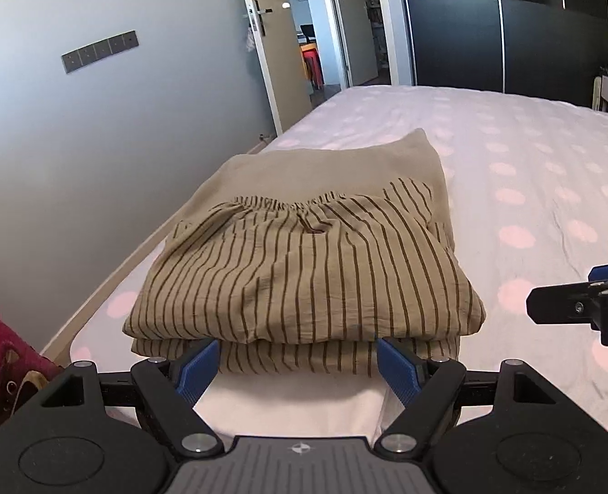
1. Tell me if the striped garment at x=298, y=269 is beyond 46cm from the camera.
no
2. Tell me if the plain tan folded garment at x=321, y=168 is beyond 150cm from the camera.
no
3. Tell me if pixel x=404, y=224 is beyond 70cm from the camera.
no
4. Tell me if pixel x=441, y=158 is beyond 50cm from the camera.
yes
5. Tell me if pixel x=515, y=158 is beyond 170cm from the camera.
no
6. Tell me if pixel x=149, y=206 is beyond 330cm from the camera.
no
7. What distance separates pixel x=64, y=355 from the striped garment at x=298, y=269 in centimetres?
about 132.8cm
